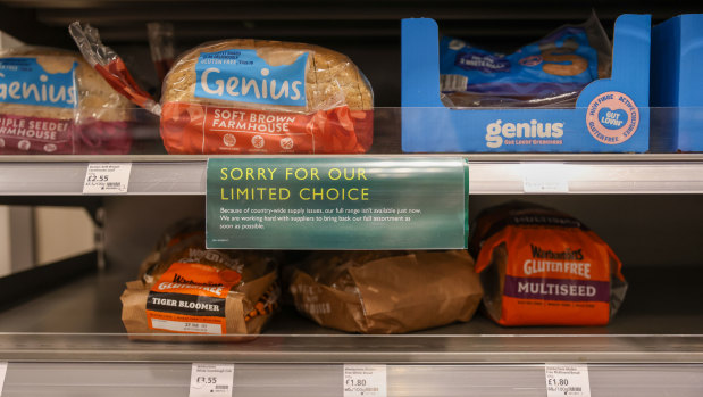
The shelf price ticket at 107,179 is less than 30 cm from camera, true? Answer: no
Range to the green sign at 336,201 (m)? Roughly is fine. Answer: 0.51
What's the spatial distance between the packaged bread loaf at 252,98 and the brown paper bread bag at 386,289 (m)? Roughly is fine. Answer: 0.28
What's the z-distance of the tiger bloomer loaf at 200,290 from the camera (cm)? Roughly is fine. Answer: 57
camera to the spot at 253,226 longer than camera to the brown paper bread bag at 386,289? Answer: no
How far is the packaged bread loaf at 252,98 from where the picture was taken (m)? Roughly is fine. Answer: 0.56
